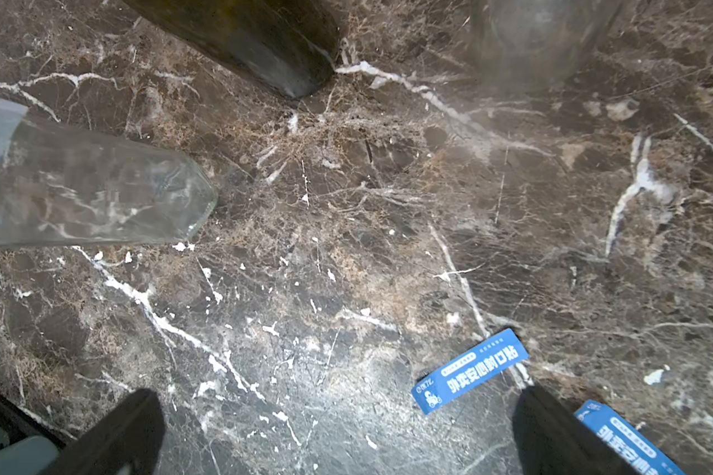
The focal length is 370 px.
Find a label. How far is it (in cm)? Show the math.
Position in the image: (500, 351)
Edges: (416, 400), (519, 341)
Size in pixels = sqrt((519 - 416)^2 + (400 - 341)^2) = 119 px
True size ≈ 7.8 cm
Distance = focal length * true size / size in pixels = 370 * 7.8 / 119 = 24.3 cm
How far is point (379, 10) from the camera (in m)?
0.284
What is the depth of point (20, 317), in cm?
40.6
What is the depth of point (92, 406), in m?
0.363
